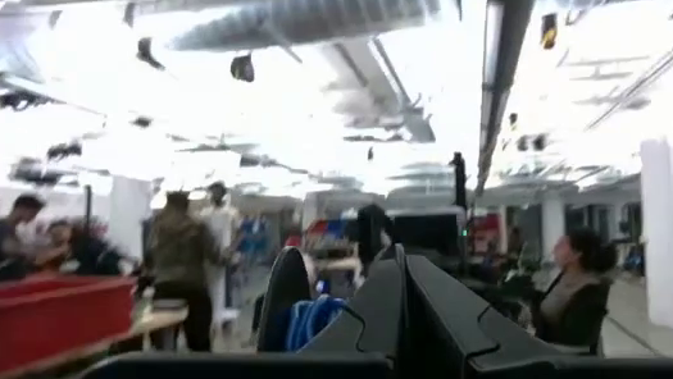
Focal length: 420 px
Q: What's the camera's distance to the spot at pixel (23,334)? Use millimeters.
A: Depth: 1290 millimeters.
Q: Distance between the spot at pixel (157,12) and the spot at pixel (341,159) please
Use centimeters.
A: I get 332.0 centimeters.
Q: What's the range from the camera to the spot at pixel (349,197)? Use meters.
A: It's about 5.815 meters away.
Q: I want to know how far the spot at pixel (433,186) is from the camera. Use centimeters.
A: It's 559.5 centimeters away.
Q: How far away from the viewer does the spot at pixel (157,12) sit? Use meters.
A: 2.820 meters or so.
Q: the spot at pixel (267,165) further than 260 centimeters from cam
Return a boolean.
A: True
